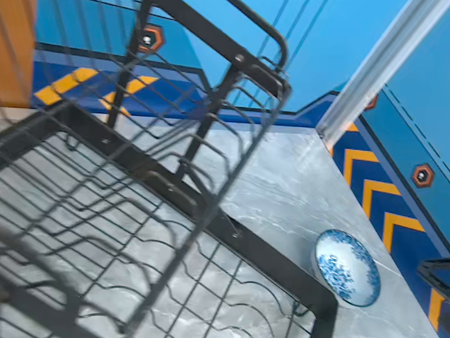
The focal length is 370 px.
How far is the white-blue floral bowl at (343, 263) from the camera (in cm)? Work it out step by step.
Real size ≈ 12.2 cm
Opposite edges: (317, 239), (378, 296)
Apparent size = √((378 − 317)² + (296 − 239)²) = 83 px
Distance from the camera = focal length × real size ÷ apparent size = 370 × 12.2 ÷ 83 = 54.4 cm
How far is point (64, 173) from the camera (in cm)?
46.0
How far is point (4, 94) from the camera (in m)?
0.48
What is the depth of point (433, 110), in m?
0.69
